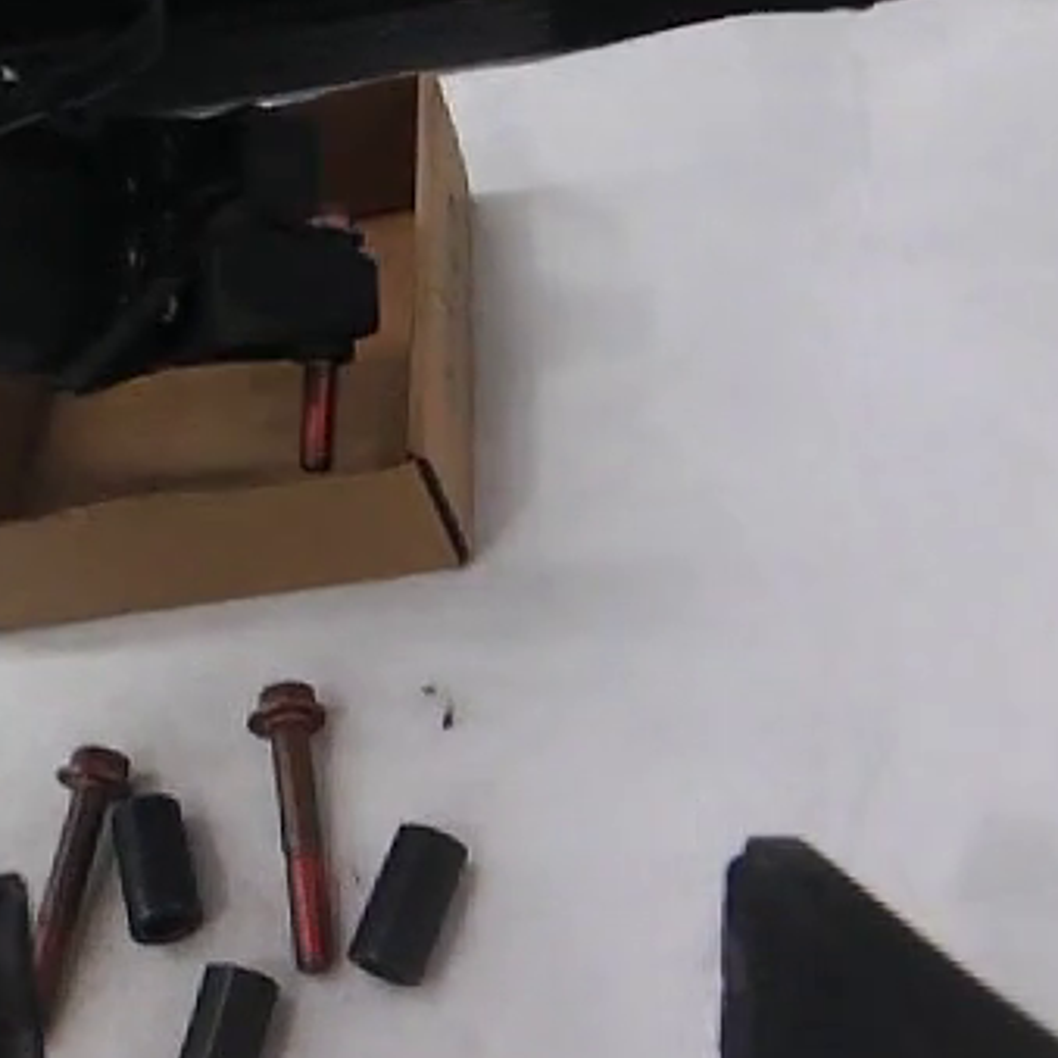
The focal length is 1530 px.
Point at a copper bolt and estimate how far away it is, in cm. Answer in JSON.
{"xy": [291, 713], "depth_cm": 38.1}
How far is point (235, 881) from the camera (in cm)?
37.2
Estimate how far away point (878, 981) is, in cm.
9.7
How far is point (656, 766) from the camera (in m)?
0.36
